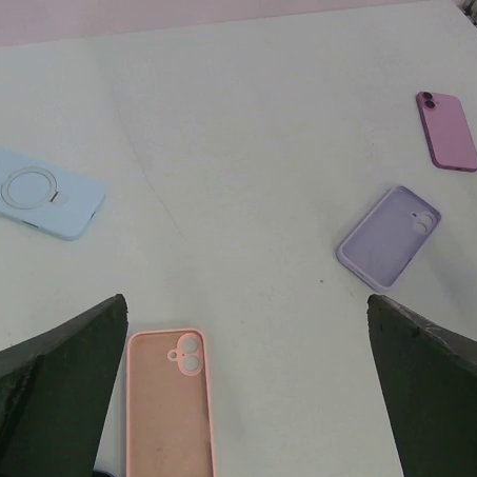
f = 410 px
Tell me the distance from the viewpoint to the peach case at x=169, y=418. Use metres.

About 0.373m.

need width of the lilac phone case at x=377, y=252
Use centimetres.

About 7.3cm.

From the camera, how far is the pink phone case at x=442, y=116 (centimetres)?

About 62.0cm.

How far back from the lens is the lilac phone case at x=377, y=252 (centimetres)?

About 49.0cm.

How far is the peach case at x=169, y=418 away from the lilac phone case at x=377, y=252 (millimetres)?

About 296mm.

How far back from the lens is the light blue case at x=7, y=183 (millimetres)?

About 447mm.

